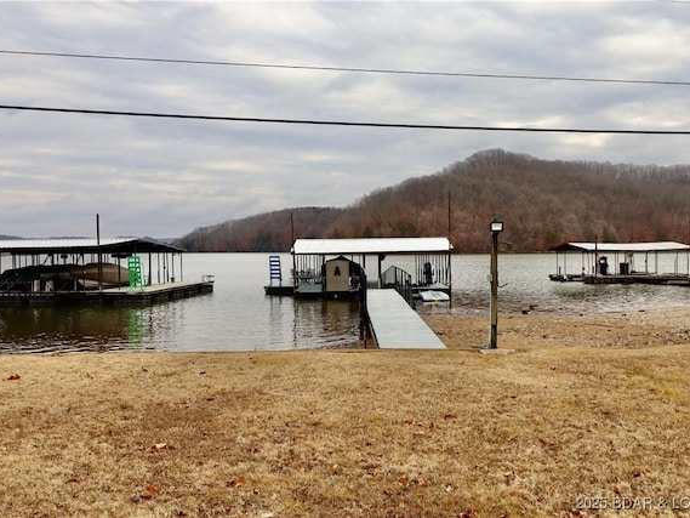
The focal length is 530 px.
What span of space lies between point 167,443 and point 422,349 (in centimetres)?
650

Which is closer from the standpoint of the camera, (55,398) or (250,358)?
(55,398)

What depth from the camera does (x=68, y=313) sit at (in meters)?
32.5

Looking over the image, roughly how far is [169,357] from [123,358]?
2.90 feet

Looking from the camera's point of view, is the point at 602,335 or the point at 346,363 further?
the point at 602,335

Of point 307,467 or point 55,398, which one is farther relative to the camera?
point 55,398

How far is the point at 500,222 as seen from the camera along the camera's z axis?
38.1ft

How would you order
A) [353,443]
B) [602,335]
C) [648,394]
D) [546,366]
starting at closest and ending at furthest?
1. [353,443]
2. [648,394]
3. [546,366]
4. [602,335]

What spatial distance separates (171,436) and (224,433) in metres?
0.61

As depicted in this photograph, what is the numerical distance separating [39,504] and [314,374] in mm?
4708

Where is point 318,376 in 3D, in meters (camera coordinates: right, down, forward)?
(-0.43, 1.94, 8.70)

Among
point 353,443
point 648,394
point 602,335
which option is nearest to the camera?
point 353,443

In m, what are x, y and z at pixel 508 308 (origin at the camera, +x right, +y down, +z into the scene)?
(9.78, 2.98, 31.22)

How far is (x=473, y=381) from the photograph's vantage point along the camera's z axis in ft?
26.9

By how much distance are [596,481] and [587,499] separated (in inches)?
15.1

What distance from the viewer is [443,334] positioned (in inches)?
794

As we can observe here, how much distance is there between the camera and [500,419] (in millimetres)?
6481

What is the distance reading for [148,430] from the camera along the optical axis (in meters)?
6.46

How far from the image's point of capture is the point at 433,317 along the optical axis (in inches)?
1075

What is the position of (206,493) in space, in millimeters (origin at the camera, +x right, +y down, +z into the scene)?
(-1251, 2125, 4834)

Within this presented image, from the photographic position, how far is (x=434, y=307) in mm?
32465

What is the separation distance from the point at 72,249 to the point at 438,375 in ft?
123

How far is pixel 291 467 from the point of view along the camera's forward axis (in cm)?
532
